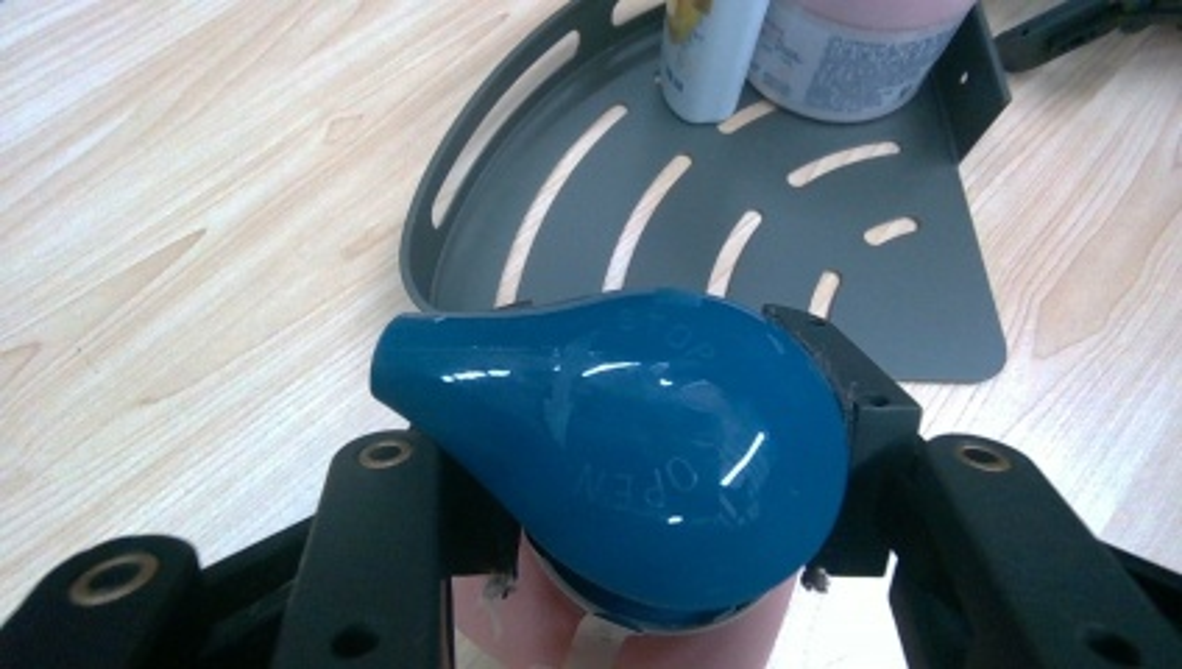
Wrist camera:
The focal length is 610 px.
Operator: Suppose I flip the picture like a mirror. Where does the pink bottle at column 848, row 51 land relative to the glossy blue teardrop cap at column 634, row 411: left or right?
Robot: left
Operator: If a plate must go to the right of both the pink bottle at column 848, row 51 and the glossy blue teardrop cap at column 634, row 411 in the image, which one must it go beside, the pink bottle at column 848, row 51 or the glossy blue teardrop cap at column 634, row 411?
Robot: the pink bottle
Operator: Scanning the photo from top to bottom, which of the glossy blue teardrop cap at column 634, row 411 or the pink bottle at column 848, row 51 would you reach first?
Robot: the pink bottle
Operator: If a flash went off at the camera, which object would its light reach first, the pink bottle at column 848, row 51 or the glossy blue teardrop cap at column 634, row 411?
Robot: the glossy blue teardrop cap
